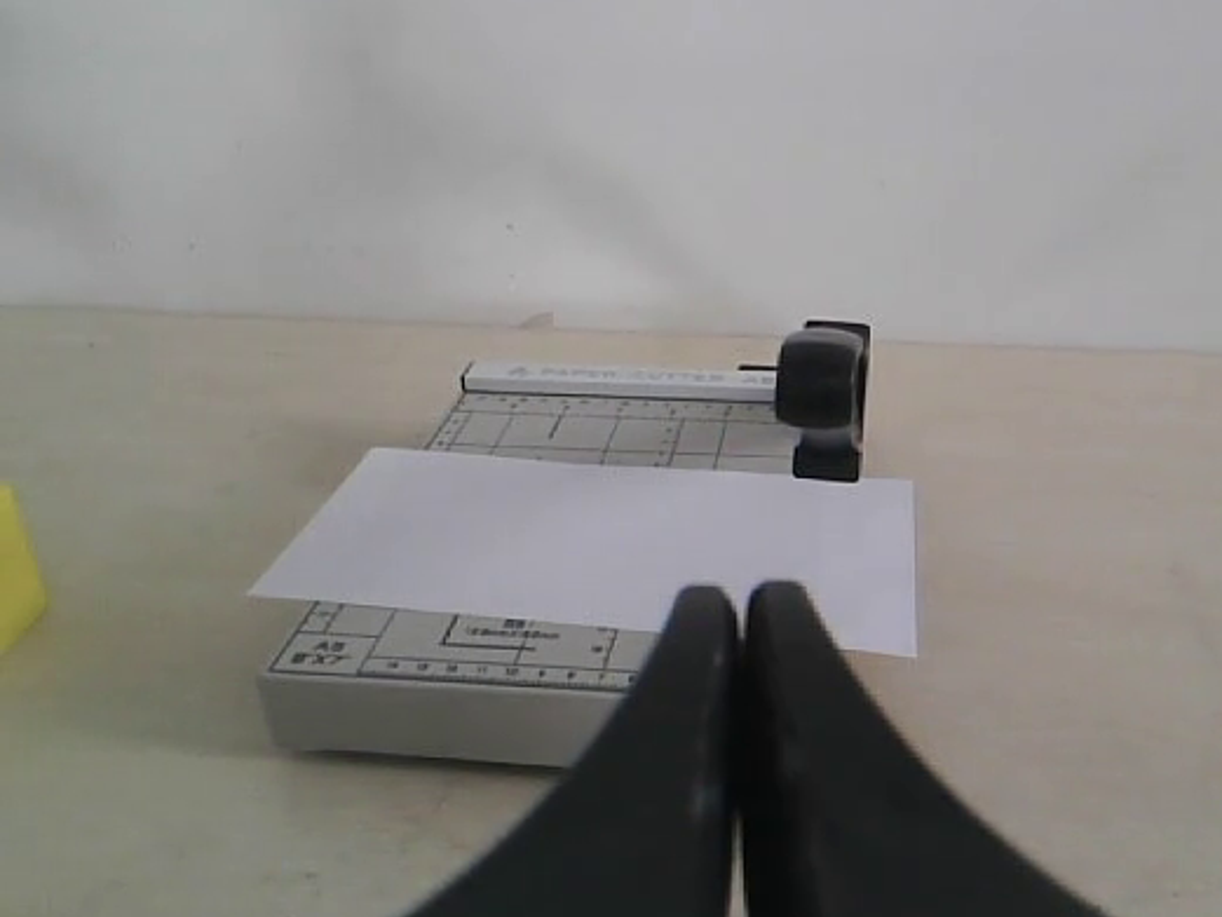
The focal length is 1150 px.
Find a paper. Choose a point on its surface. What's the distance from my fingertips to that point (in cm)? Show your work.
Where the fingertips would meet: pixel (741, 662), depth ≈ 12.0 cm
Paper: pixel (439, 533), depth ≈ 45.9 cm
Forward = object depth - fingertip depth = 45.9 - 12.0 = 33.9 cm
Right of the fingertips ≈ -12.1 cm
Down from the fingertips ≈ 3.9 cm
Total distance = sqrt(forward^2 + right^2 + down^2) = sqrt(33.9^2 + (-12.1)^2 + 3.9^2) = 36.2 cm
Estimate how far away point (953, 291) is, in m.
0.677
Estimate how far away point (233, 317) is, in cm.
75.0
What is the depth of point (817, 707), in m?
0.091
